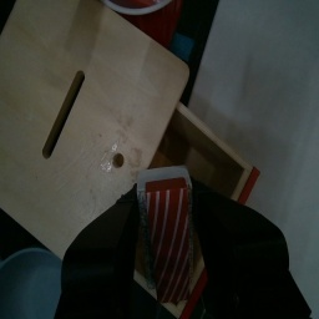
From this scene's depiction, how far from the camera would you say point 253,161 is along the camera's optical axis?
0.252m

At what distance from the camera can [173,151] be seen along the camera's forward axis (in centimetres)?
26.1

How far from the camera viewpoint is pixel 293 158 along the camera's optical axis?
0.813 feet

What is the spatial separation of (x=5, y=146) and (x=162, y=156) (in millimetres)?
166

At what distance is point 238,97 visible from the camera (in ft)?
0.821

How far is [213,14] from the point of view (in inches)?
10.13

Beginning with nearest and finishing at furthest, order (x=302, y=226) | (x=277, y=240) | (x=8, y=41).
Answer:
(x=277, y=240), (x=8, y=41), (x=302, y=226)

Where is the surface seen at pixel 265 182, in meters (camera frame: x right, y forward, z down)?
(0.136, 0.249, 0.021)

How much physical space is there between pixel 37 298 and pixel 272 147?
362 millimetres

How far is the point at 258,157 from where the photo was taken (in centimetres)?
25.1

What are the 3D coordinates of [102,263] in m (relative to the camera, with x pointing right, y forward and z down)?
(-0.021, 0.070, 0.028)

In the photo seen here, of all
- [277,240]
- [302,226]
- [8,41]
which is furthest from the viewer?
[302,226]

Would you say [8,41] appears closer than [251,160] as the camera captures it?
Yes

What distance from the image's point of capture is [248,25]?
9.86 inches

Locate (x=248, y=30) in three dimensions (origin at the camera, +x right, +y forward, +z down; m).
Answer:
(0.114, 0.250, -0.127)

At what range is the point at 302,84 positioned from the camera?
24.6 cm

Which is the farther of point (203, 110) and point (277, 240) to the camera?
point (203, 110)

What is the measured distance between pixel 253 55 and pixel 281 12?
5.4 cm

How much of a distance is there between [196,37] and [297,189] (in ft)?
0.648

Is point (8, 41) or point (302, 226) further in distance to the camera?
point (302, 226)

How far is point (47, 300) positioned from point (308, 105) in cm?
40.9

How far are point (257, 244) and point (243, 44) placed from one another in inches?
9.30

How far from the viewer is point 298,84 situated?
24.7 cm
